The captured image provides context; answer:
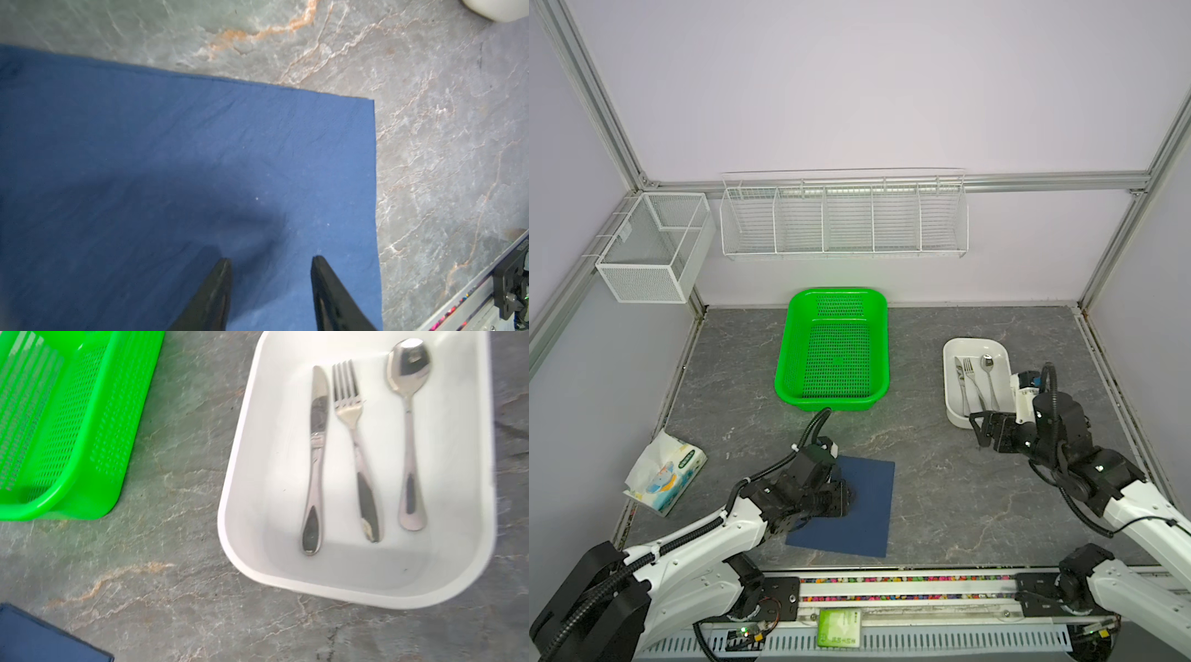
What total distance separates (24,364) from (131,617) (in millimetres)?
413

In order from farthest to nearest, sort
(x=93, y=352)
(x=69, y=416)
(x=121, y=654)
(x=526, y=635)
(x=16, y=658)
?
(x=93, y=352) > (x=69, y=416) > (x=16, y=658) > (x=121, y=654) > (x=526, y=635)

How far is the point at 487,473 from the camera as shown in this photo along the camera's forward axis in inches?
7.73

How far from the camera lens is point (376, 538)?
259mm

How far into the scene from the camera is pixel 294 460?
308mm

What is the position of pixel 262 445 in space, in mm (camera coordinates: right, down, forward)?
(-4, -44, 294)

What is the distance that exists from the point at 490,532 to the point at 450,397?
13.8 centimetres

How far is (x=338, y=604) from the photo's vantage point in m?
0.25

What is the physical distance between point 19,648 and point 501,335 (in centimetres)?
56.0

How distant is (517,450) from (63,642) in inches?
17.21

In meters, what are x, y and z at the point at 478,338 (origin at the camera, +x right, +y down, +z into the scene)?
(0.137, -0.095, 0.234)

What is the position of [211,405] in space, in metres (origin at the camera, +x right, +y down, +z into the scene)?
(-0.066, -0.103, 0.373)

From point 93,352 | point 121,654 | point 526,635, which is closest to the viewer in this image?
point 526,635

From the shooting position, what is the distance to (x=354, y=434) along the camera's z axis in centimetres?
30.0

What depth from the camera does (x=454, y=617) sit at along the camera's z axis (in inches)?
8.94

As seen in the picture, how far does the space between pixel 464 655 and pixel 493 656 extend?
0.01 meters

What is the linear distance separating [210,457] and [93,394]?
13.1cm

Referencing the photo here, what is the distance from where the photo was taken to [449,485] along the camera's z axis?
253mm

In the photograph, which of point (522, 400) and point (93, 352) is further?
point (93, 352)

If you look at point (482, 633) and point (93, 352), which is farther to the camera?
point (93, 352)

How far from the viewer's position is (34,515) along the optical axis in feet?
0.82

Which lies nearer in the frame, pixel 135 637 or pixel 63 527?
pixel 135 637

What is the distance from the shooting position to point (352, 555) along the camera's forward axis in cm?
25.8
